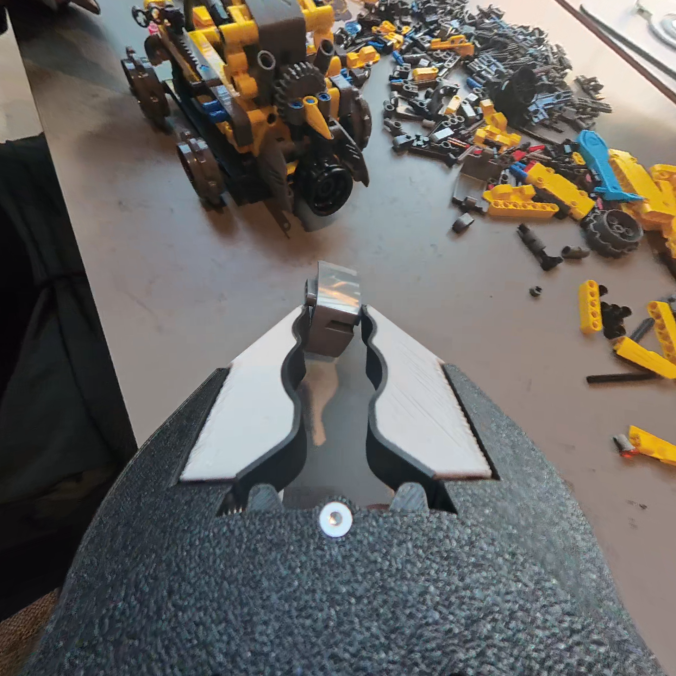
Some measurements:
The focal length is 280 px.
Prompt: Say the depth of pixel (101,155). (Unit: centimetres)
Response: ~19.2 centimeters

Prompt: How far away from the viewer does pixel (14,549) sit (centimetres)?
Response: ~25.3 centimeters

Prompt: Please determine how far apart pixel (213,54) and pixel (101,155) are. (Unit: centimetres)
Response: ~10.2 centimeters

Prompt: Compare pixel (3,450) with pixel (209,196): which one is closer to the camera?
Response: pixel (209,196)

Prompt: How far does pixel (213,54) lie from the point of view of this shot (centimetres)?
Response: ~15.9 centimeters

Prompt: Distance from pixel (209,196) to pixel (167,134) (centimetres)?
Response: ~8.1 centimeters

